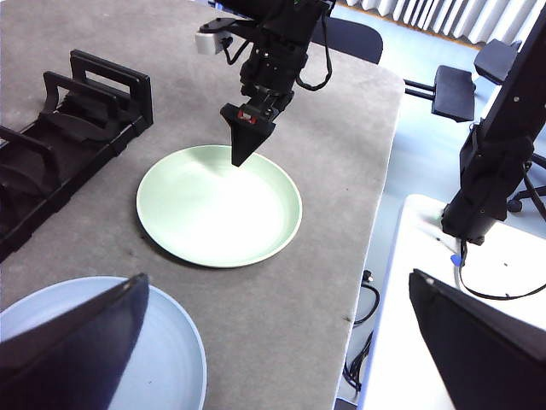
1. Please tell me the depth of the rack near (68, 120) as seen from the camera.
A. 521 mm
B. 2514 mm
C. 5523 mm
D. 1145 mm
A.
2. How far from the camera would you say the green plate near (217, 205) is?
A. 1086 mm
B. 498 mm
B.
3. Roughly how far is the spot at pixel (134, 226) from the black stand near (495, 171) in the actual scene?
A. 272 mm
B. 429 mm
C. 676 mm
B.
